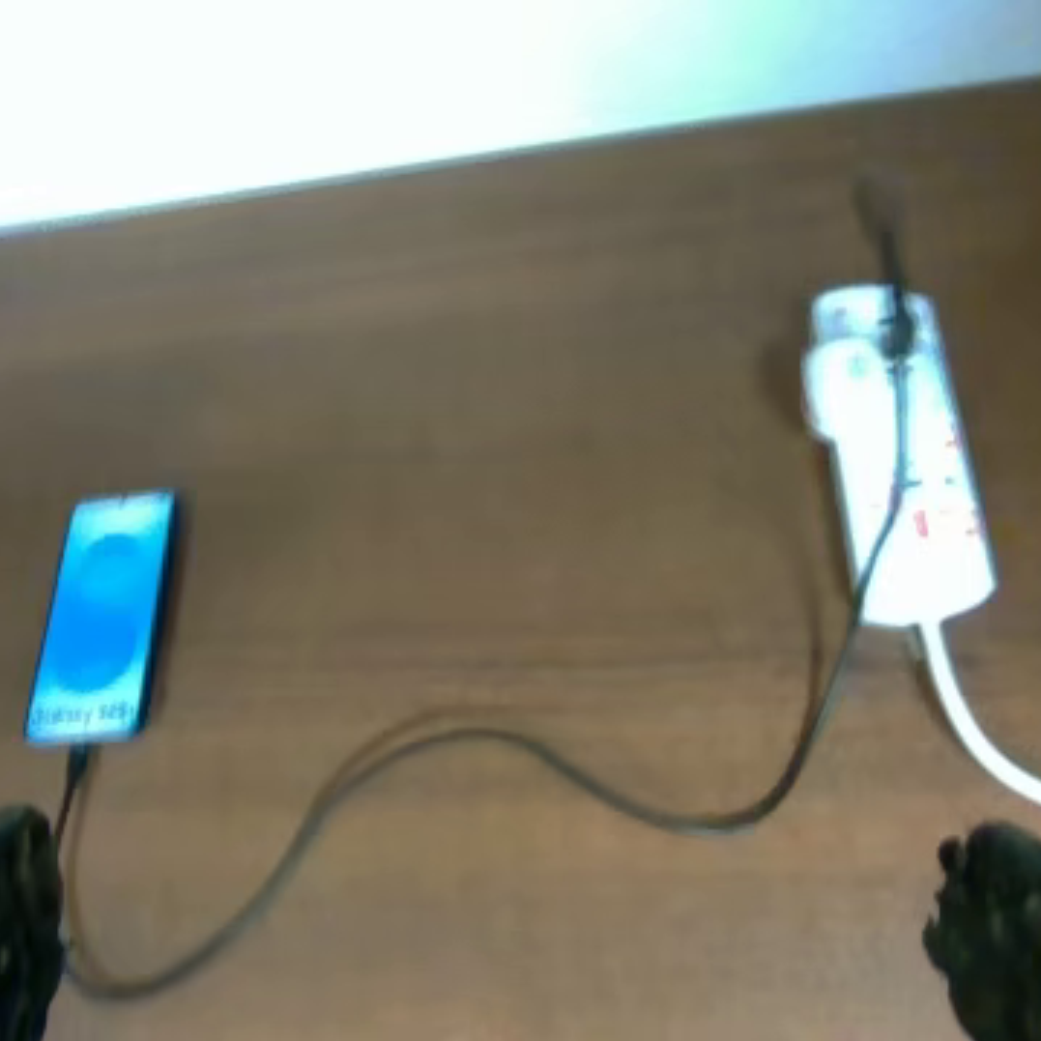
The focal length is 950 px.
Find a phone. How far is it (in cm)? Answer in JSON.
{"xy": [94, 679], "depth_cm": 55.3}
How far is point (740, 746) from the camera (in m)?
0.475
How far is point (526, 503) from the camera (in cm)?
55.7
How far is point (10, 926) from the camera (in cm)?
8.6
